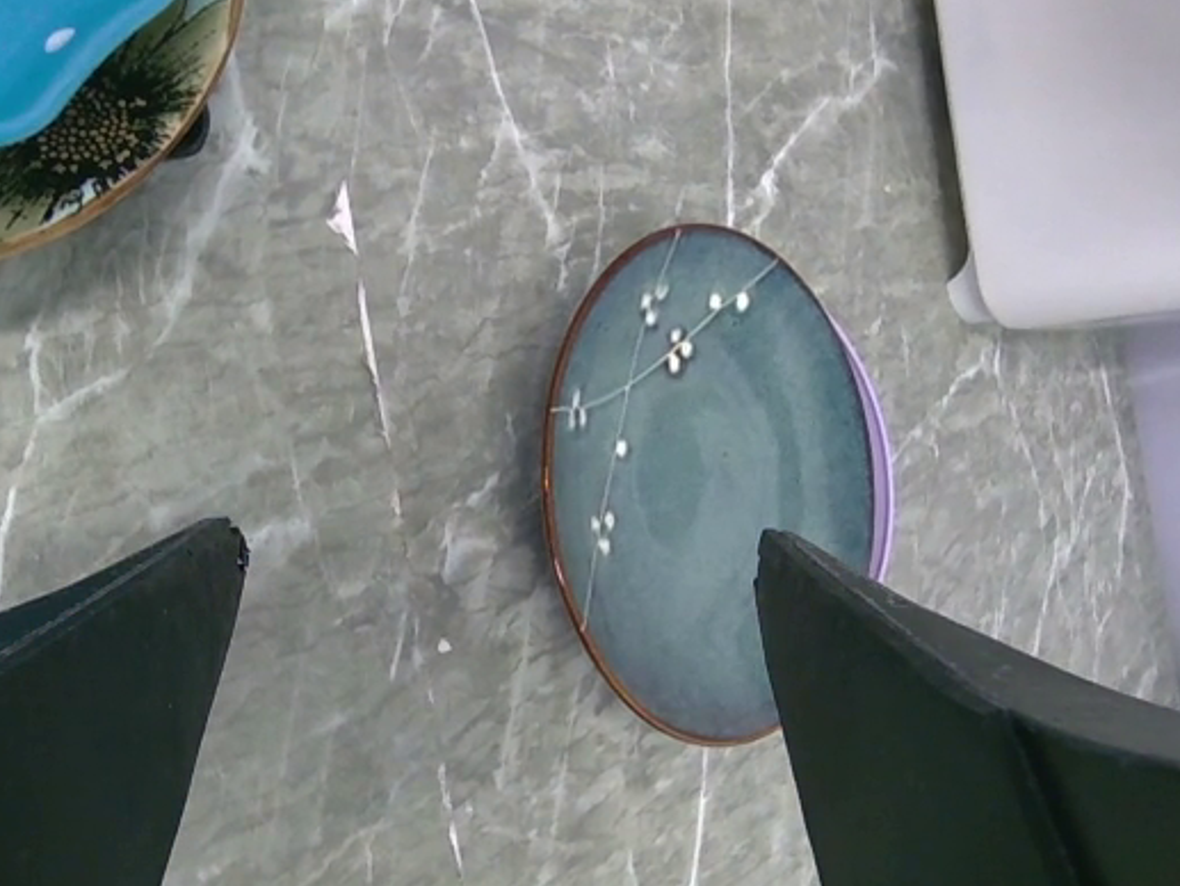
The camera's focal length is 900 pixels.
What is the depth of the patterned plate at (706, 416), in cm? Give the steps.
Actual size ≈ 20.8 cm
Edges: (641, 242), (778, 720)
Apparent size = √((778 − 641)² + (720 − 242)²) = 497 px
Distance = focal length × actual size ÷ apparent size = 900 × 20.8 ÷ 497 = 37.7 cm
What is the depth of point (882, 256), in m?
0.503
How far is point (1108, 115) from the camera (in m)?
0.426
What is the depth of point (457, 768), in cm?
33.2
